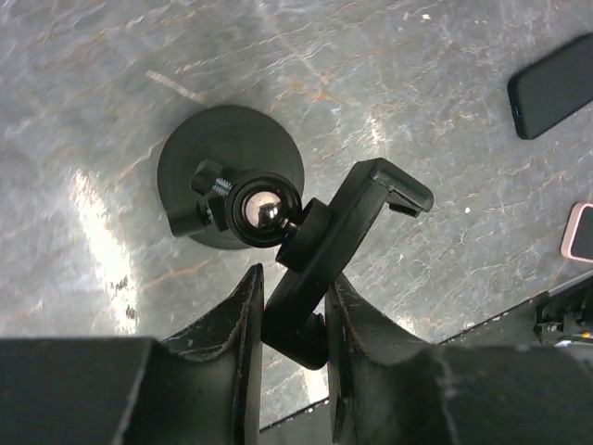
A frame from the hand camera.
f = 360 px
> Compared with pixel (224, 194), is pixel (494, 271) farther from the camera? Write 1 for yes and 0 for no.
1
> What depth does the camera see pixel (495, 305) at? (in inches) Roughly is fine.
18in
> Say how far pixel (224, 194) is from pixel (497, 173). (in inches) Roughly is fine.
15in
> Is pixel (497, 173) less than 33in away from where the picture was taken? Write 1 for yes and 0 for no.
1
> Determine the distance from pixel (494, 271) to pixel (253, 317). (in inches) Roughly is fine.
17in
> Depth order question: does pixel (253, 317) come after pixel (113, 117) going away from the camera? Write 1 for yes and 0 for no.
0
